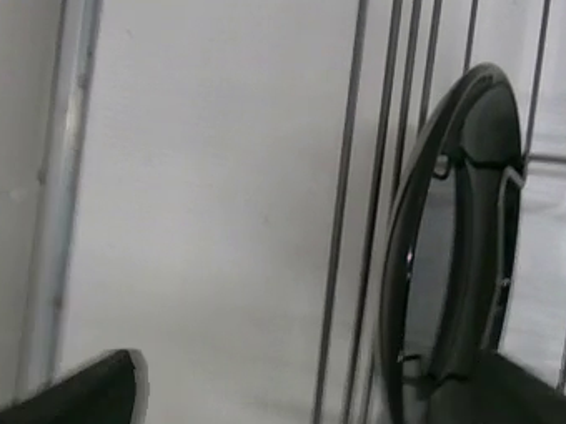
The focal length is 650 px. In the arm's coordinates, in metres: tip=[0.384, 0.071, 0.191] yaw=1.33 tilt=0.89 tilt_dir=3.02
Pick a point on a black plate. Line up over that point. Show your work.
Black plate: at (445, 286)
Where the gripper would land: (366, 323)
Error right in the image ~ 0.035 m
Error up in the image ~ 0.018 m
Image right, in the arm's axes = (cos(yaw), sin(yaw)) = (cos(1.33), sin(1.33)) = (0.238, 0.971)
Image up, in the arm's axes = (-sin(yaw), cos(yaw)) = (-0.971, 0.238)
Move = error right * image right + error up * image up = 0.035 * (0.238, 0.971) + 0.018 * (-0.971, 0.238) = (-0.009, 0.038) m
New position = tip + move = (0.384, 0.071) + (-0.009, 0.038) = (0.375, 0.109) m
Length of the move = sqrt((-0.009)**2 + 0.038**2) = 0.039 m
Lined up before the move (within 0.02 m)? 0.039 >= 0.02, so no
